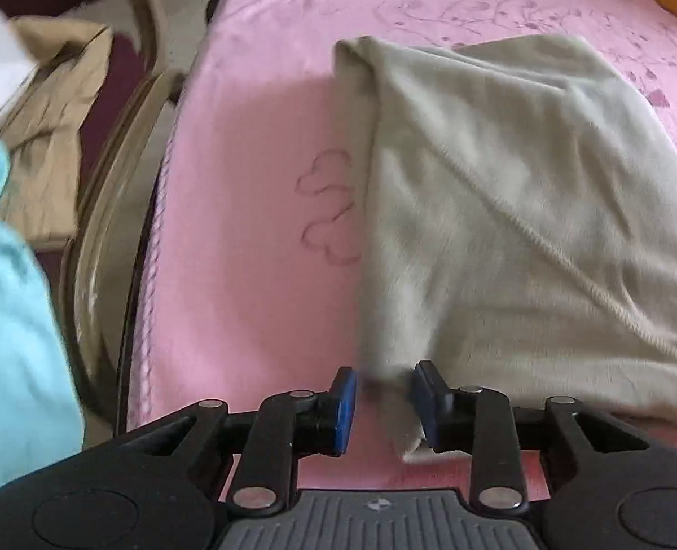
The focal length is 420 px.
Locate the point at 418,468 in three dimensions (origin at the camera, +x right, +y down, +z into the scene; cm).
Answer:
(3.0, 7.5, 14.7)

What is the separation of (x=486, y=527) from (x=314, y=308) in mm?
145

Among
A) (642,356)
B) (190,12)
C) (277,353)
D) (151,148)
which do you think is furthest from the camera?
(190,12)

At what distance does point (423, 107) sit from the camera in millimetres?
196

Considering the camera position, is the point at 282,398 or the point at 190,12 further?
the point at 190,12

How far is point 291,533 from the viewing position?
0.052 meters

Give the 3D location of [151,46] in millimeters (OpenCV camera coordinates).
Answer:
(-185, -216, 330)

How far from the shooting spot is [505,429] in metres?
0.078

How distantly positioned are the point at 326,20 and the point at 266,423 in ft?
1.171

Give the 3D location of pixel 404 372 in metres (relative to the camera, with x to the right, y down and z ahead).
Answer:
(0.024, 0.035, 0.149)

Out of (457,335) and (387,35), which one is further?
(387,35)

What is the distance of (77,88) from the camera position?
0.219 m

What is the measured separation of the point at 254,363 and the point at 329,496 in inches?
4.92

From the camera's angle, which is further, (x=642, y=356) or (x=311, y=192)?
(x=311, y=192)

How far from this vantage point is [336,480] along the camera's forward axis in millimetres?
151

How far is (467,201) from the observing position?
173 millimetres

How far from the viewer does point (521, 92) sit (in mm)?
190

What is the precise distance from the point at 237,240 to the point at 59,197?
0.107m

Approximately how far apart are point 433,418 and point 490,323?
0.064 meters

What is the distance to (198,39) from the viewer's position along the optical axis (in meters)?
1.109

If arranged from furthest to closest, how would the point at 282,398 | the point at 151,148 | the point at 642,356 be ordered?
the point at 151,148 → the point at 642,356 → the point at 282,398

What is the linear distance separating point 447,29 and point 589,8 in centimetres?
20.0

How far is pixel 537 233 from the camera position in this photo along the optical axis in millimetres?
161
